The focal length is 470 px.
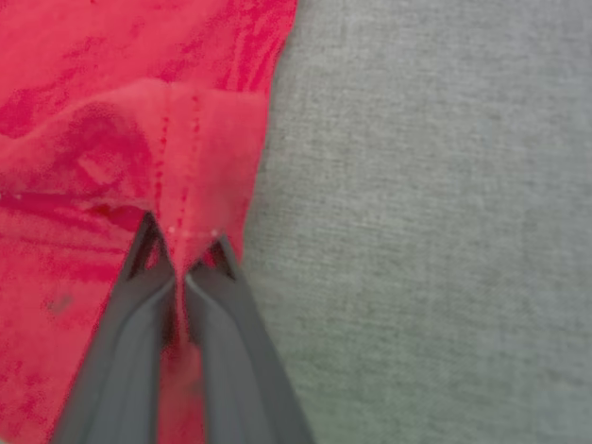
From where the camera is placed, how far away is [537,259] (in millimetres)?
139

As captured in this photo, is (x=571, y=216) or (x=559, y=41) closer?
(x=571, y=216)

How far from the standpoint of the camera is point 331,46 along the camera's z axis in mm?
154

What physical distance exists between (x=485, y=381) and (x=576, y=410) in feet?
0.068

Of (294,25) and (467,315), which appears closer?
(467,315)

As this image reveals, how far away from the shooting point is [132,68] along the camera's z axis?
0.142 metres

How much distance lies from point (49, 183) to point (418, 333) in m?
0.108

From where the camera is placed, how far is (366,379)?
125 mm

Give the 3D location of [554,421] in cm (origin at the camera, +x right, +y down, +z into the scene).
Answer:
(5.9, 4.6, 12.8)

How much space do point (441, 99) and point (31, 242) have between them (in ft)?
0.432

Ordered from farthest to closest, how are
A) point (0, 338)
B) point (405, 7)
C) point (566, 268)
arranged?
1. point (405, 7)
2. point (566, 268)
3. point (0, 338)

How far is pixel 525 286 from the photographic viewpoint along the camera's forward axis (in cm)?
13.6

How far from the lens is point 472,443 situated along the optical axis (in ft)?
0.409

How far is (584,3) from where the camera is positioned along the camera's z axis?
17.2 cm

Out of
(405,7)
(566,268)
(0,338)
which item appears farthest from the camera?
(405,7)

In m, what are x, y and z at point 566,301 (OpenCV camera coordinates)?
(0.066, 0.019, 0.136)

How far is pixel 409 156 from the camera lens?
14.4 centimetres

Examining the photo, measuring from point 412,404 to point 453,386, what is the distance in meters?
0.011

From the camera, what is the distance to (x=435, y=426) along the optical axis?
125mm

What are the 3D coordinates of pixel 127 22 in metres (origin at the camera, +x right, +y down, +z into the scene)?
(-0.058, -0.071, 0.149)

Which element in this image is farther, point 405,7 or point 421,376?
point 405,7

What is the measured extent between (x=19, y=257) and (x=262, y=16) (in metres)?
0.112

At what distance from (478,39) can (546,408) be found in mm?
108
